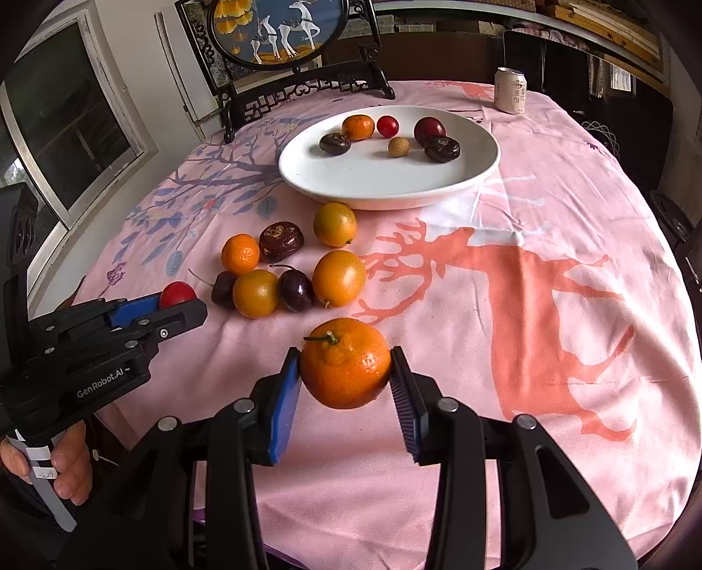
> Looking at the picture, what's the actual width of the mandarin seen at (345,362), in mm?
38mm
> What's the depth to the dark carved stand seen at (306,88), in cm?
50.5cm
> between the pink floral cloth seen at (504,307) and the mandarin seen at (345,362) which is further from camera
the pink floral cloth
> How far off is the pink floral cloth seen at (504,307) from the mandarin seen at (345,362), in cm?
12.9cm
